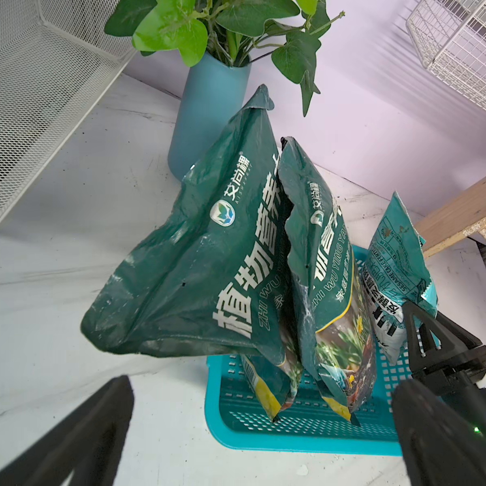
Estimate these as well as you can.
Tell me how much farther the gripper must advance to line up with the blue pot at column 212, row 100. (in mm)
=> 339 millimeters
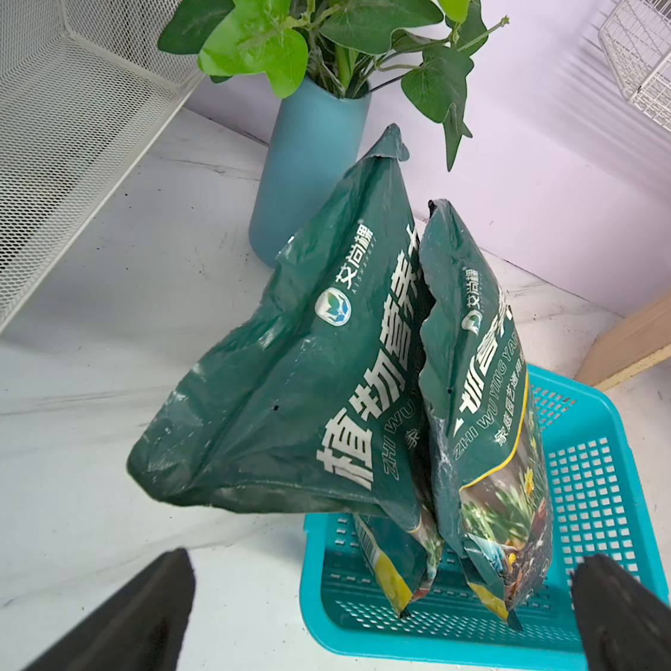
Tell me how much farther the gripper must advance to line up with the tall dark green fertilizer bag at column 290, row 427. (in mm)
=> 69 millimeters
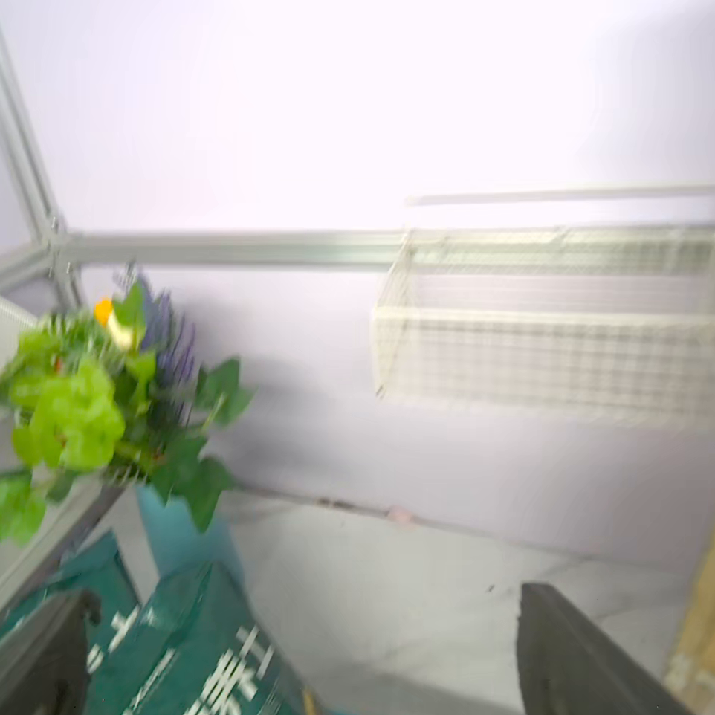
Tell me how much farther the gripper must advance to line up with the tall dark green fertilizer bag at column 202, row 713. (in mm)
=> 117 millimeters
